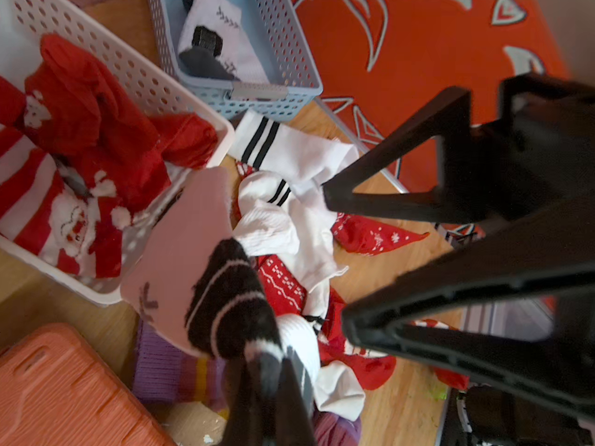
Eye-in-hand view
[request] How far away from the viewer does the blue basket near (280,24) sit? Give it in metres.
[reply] 0.495 metres
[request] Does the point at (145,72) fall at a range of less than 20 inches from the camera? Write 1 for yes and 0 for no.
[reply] 1
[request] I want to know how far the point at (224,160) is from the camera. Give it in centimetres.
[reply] 41.3 centimetres
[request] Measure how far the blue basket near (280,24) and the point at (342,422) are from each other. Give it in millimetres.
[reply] 529 millimetres
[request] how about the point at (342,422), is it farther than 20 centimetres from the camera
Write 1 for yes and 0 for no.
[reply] 1
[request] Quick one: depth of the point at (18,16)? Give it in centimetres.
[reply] 30.2 centimetres
